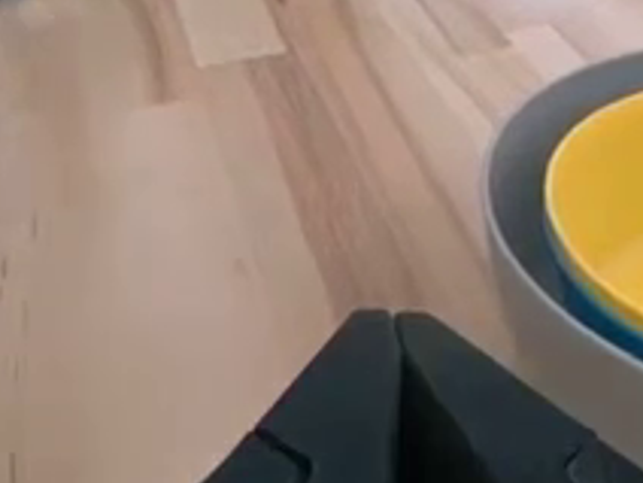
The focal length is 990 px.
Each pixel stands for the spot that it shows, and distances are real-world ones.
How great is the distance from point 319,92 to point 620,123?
168mm

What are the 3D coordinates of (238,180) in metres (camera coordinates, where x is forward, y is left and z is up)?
(0.368, 0.031, 0.023)

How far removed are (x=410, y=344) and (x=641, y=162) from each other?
0.201m

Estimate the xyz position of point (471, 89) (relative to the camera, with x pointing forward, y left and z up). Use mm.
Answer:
(409, -63, 64)

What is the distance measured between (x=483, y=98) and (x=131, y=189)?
147mm

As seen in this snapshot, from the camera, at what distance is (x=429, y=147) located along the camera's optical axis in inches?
14.83

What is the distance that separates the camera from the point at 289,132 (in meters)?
0.392

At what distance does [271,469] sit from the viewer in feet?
0.227

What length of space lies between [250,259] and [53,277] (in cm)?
6.6

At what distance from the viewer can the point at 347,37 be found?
45.0 centimetres

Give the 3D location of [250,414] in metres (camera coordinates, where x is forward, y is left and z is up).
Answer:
(0.279, 0.020, -0.048)

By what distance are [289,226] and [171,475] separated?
4.26 inches

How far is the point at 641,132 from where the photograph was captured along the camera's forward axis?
0.905 feet

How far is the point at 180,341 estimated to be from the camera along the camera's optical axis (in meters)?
0.303

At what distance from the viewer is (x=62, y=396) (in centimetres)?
28.8

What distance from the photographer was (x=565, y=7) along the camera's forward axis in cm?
46.0

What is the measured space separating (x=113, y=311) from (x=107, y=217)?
0.050 m

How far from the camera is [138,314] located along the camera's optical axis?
31.4 cm
